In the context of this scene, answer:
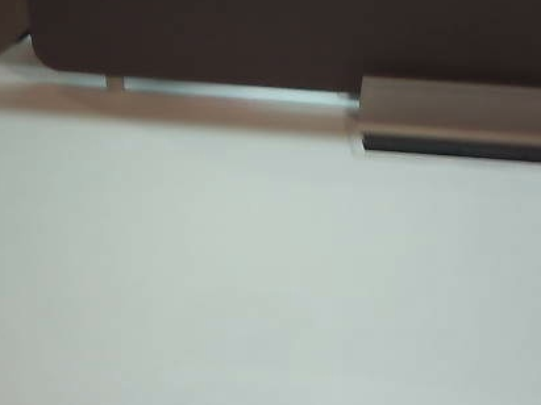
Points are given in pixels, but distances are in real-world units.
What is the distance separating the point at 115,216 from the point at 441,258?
0.28m

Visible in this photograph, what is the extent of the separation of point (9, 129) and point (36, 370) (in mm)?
391

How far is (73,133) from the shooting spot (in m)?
0.66

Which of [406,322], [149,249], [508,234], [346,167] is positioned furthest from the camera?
[346,167]

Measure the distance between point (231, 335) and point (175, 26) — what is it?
1.586 ft

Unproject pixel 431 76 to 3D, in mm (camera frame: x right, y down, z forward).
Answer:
(200, -157, 760)

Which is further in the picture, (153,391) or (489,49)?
(489,49)

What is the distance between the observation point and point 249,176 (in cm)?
59.7

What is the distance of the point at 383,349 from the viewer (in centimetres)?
39.1

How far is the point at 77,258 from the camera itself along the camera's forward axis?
45.2 centimetres

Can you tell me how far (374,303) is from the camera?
1.421 ft

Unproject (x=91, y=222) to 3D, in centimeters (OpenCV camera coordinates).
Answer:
(-15.2, 1.7, 49.8)

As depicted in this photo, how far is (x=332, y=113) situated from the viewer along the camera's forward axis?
0.77 m

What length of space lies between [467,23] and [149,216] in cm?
45.4

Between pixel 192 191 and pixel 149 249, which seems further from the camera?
pixel 192 191

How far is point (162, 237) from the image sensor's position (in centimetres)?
48.8

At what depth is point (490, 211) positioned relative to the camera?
1.872 ft

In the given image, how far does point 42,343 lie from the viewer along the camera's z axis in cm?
36.9

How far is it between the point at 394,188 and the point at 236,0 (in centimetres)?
31.1

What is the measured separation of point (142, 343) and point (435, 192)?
0.34 metres

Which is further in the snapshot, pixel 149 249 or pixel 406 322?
pixel 149 249

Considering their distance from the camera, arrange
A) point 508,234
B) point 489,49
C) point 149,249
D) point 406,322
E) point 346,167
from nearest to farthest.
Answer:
point 406,322
point 149,249
point 508,234
point 346,167
point 489,49

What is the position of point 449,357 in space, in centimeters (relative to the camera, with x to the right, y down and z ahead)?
(11.4, 9.9, 39.0)
